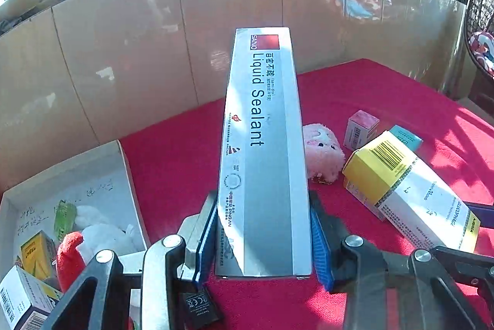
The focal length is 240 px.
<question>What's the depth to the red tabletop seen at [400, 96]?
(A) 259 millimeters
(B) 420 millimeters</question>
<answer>B</answer>
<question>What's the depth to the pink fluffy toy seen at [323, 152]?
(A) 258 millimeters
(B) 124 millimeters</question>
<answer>A</answer>
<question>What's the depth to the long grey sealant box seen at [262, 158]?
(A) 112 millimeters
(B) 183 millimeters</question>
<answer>A</answer>
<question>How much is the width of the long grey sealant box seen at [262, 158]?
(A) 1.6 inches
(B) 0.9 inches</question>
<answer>A</answer>
